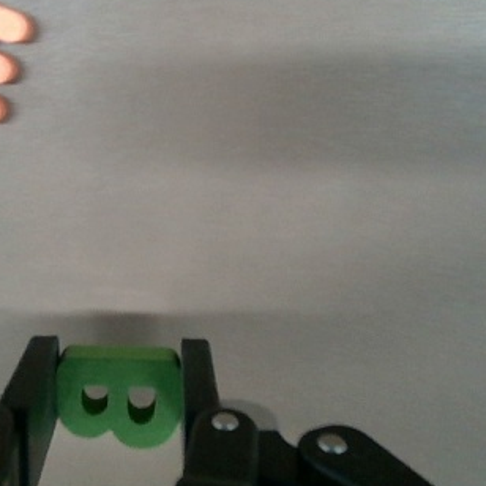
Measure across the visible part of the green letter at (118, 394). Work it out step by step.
Physical size ≈ 2.3 cm
Edge pixels: (118, 440), (120, 347)
Apparent size = √((120 - 118)² + (440 - 347)²) = 93 px
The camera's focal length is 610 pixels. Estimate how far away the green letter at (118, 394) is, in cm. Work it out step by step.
Distance = focal length × physical size / apparent size = 610 × 2.3 / 93 = 15.1 cm
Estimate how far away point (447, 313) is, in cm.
17.3
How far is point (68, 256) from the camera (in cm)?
17.5
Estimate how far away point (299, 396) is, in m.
0.18
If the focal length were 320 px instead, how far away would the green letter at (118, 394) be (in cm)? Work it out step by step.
Distance = focal length × physical size / apparent size = 320 × 2.3 / 93 = 7.9 cm
